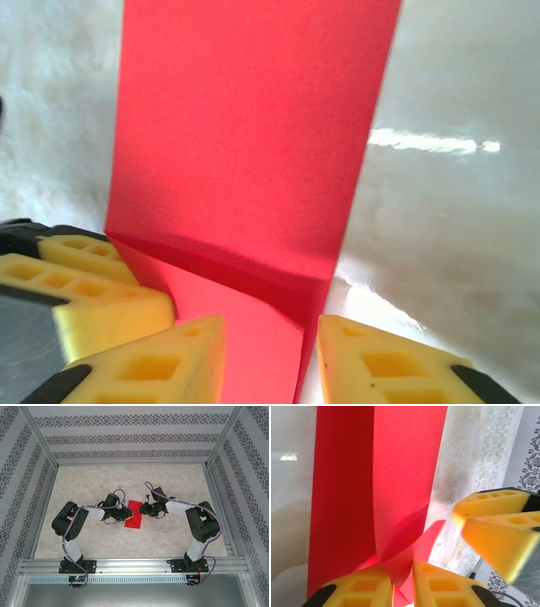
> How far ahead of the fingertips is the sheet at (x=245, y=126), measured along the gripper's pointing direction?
4.9 cm.
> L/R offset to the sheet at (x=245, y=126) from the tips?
0.9 cm left.
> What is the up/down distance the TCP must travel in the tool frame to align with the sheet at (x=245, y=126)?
4.7 cm up.
